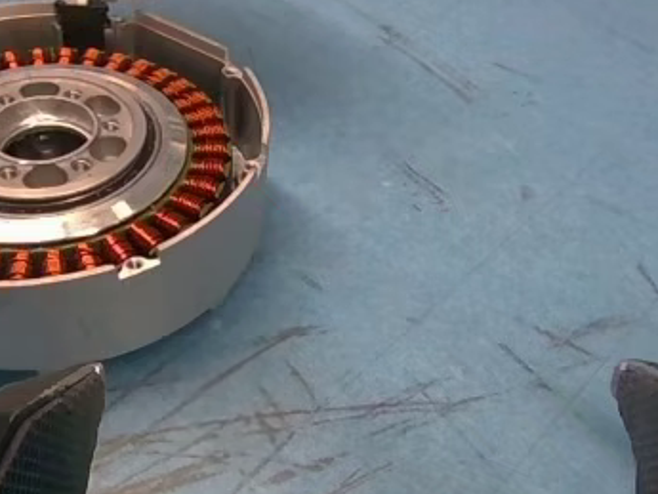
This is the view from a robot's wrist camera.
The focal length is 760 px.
distance camera the spot at column 384, row 172
Use mm. Just the number. -> 200
Please compute the straight-line distance between the spot at column 496, row 395 and the spot at column 391, row 220. Use mm. Just the number. -> 53
Give me the depth of the spot at column 416, row 2. Use mm. Just the number. -> 263
I want to know how far the spot at column 496, row 395 is from the camera. Use mm. Just the number. -> 154
From the viewpoint of this shot, is the spot at column 16, row 216 under 270 mm away? -> Yes.
